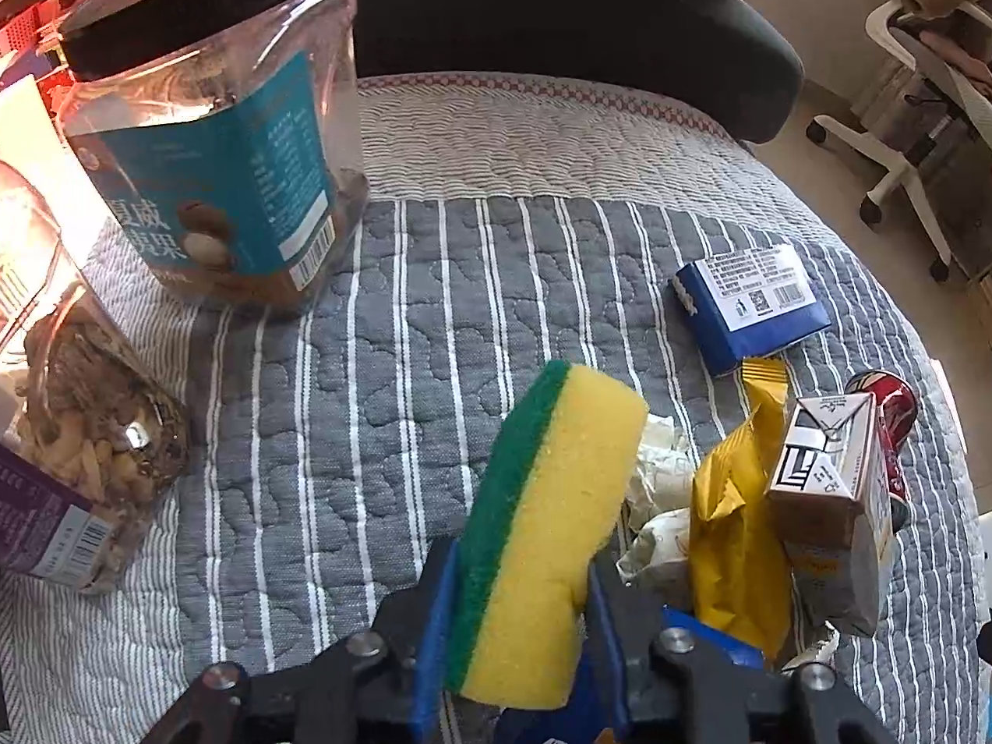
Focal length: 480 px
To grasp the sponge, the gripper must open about 1.3 in.
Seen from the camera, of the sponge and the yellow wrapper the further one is the yellow wrapper.
